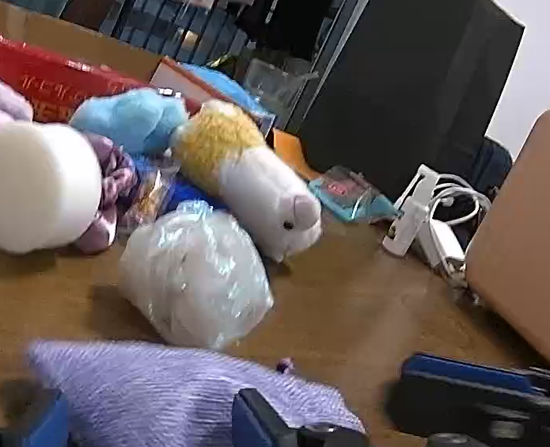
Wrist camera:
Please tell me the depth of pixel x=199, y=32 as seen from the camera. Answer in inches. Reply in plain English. The z-distance from the camera to pixel x=199, y=32 is 150.3 in.
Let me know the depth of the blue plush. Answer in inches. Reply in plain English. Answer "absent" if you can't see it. Seen from the camera, the blue plush lies at a depth of 14.2 in.
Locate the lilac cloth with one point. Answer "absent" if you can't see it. x=187, y=441
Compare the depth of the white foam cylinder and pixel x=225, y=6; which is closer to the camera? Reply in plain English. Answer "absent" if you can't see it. Out of the white foam cylinder and pixel x=225, y=6, closest to the camera is the white foam cylinder.
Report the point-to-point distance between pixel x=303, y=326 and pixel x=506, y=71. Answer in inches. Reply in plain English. As the crow flies, pixel x=303, y=326 to pixel x=506, y=71 is 22.6 in.
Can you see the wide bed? no
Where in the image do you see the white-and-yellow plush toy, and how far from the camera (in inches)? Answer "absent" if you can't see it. x=254, y=171, 15.1 in
